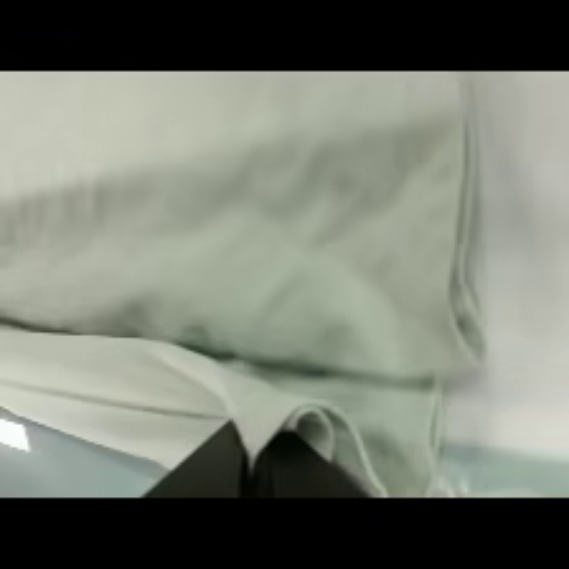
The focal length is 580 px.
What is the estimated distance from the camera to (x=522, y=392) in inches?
8.24

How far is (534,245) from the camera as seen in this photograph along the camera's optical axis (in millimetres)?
193

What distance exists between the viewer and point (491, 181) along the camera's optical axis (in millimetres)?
194

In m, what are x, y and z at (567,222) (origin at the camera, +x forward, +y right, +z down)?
(0.186, 0.102, -0.030)

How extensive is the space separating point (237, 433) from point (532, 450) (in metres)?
0.115

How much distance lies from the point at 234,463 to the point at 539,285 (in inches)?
4.77

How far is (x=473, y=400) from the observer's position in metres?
0.218

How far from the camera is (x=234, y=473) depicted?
14.5 cm

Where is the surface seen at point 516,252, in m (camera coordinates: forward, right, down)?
(0.196, 0.091, -0.021)

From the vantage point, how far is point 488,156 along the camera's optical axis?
192 mm

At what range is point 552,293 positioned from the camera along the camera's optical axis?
19.4 cm

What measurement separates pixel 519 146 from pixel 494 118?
12 millimetres

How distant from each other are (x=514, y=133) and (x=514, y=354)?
0.075 m

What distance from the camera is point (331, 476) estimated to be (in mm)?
142

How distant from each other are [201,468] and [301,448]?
1.17 inches

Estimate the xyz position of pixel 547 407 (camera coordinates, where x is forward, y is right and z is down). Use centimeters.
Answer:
(20.6, 10.6, 3.2)

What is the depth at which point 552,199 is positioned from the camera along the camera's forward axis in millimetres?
186

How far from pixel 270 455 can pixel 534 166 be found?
124 millimetres
